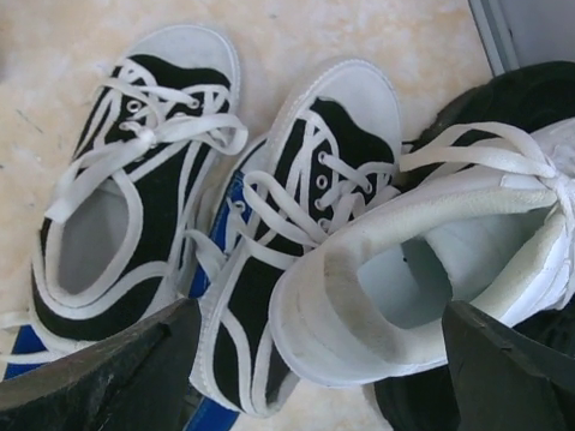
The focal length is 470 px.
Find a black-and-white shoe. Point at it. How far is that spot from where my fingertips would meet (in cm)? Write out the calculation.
Where the fingertips would meet: at (321, 309), depth ~ 14.9 cm
Black-and-white shoe: at (324, 166), depth ~ 29.6 cm
Ahead = object depth - fingertip depth = 29.6 - 14.9 = 14.7 cm
Right of the fingertips ~ -0.2 cm
Down from the fingertips ~ -7.0 cm
Straight-line distance = sqrt(ahead**2 + right**2 + down**2) = sqrt(14.7**2 + (-0.2)**2 + (-7.0)**2) = 16.3 cm
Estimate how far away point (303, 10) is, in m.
0.384
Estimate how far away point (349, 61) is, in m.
0.310
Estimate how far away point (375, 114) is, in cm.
31.9
